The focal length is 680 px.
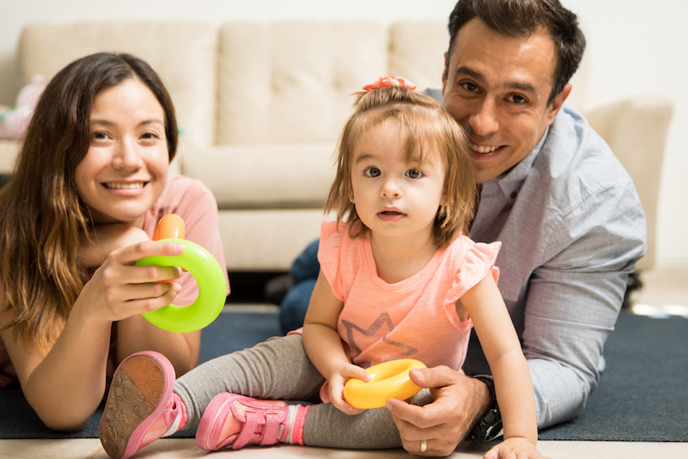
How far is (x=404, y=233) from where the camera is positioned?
40.3 inches

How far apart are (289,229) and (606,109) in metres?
1.18

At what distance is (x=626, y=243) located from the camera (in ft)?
4.00

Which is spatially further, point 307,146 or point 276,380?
point 307,146

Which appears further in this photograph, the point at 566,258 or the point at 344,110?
the point at 344,110

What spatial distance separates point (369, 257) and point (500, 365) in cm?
26

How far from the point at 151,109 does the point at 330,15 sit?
2324mm

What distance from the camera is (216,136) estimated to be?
10.3 feet

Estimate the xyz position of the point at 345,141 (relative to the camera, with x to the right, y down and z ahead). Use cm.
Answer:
(0, -14, 108)

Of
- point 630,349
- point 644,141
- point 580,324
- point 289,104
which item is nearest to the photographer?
point 580,324

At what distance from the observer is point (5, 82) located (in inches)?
138

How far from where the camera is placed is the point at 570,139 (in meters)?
1.29

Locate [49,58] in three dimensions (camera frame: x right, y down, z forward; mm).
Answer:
(-1391, -807, 3196)

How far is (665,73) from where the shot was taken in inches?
125

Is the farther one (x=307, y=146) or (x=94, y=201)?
(x=307, y=146)

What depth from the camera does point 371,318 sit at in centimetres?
108

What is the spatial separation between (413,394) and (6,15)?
3.36m

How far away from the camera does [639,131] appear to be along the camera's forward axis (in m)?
2.20

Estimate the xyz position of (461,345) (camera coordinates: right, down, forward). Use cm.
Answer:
(19, 19, 111)

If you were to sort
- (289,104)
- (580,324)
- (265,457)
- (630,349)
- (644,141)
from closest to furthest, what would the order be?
(265,457) < (580,324) < (630,349) < (644,141) < (289,104)

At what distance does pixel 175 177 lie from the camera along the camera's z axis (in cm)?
137

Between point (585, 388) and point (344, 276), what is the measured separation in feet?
1.52

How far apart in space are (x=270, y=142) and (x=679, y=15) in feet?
6.52
